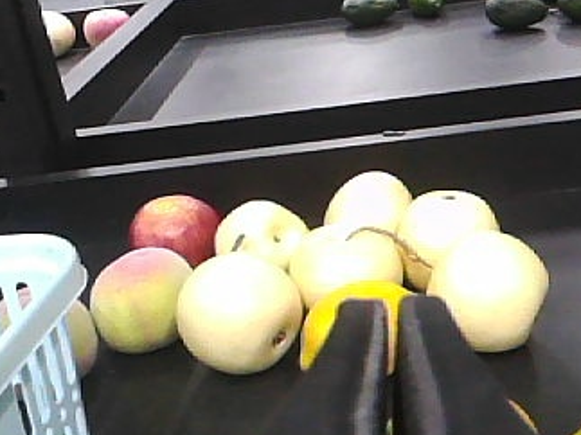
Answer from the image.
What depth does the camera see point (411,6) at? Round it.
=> 152 centimeters
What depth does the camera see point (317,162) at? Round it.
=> 84 centimeters
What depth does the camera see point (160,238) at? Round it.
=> 75 centimeters
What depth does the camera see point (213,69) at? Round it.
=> 140 centimeters
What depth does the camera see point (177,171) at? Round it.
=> 85 centimeters
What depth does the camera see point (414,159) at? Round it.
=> 83 centimeters
